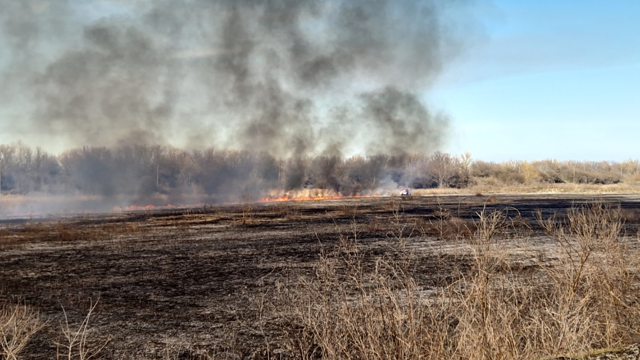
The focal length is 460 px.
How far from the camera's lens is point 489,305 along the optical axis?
4629 mm

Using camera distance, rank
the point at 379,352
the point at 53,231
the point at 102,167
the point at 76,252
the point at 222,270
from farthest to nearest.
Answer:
1. the point at 102,167
2. the point at 53,231
3. the point at 76,252
4. the point at 222,270
5. the point at 379,352

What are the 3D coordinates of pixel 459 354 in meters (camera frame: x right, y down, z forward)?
(1.48, 1.86, 4.89)

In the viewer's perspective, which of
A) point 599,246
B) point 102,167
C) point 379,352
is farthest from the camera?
point 102,167

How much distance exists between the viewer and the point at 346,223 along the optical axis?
2745 centimetres

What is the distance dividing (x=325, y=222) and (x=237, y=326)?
66.0 feet

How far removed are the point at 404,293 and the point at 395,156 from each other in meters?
65.7

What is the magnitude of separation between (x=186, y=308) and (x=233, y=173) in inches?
2374

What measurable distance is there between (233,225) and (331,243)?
37.0ft

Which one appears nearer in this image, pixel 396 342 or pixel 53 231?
pixel 396 342

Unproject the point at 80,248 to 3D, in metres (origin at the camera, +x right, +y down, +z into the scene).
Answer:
(-10.36, 2.97, 19.88)

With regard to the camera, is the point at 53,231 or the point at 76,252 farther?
the point at 53,231

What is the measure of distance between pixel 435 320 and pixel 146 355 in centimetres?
479

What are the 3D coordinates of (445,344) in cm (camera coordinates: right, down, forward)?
(180, 236, 661)

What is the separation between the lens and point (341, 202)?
172 feet

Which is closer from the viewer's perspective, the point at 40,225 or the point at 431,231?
the point at 431,231

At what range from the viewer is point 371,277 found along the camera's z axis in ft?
25.0

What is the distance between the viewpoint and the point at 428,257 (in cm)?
1527

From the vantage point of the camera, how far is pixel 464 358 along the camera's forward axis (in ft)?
15.5

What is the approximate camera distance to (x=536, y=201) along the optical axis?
158 ft

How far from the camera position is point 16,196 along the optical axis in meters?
55.7

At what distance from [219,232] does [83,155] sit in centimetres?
4297

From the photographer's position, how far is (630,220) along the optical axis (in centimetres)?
2520
